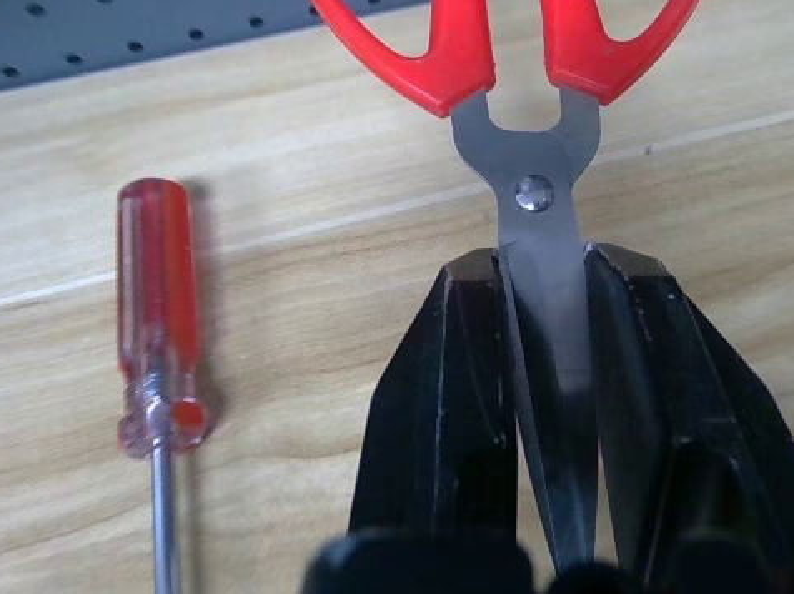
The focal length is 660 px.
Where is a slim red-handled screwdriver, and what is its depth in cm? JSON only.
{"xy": [162, 311], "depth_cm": 18.5}
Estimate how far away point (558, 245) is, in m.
0.098
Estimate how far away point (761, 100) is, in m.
0.236
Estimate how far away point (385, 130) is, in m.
0.238
